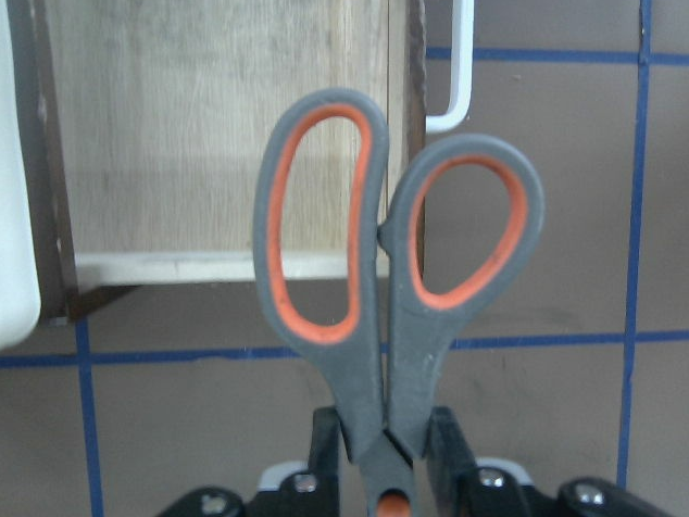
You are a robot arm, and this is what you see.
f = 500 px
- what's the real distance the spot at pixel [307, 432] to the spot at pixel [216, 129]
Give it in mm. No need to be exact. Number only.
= 278
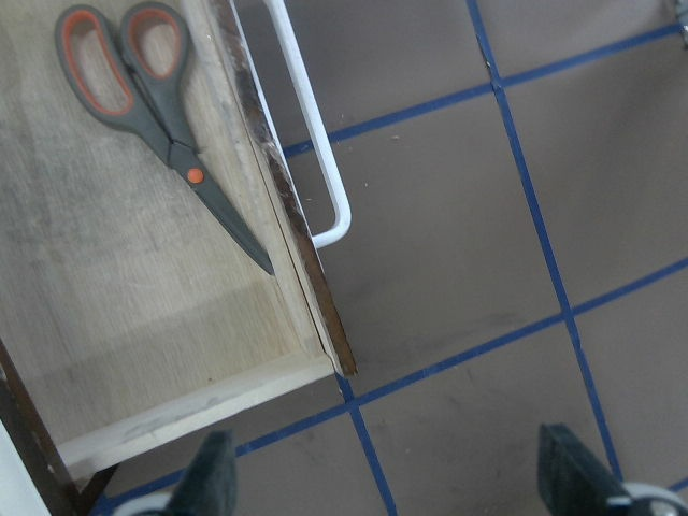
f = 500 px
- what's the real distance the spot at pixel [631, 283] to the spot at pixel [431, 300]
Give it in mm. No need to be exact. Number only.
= 218
